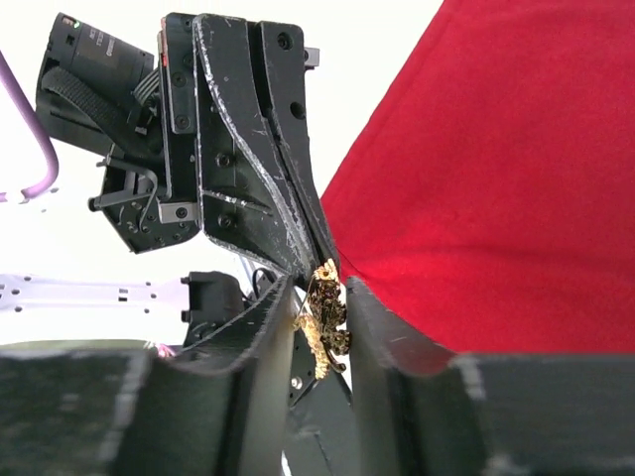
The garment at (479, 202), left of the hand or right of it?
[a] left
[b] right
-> [b] right
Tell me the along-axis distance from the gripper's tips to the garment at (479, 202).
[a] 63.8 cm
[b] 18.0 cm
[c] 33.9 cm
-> [b] 18.0 cm
